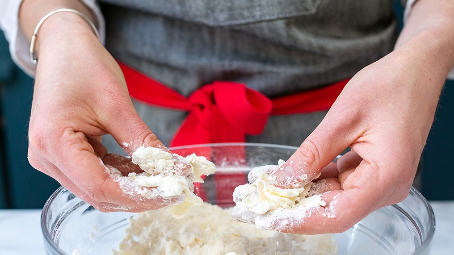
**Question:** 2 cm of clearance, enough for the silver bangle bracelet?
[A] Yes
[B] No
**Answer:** [B]

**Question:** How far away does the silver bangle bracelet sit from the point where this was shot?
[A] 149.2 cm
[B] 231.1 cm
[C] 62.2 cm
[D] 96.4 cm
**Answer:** [C]

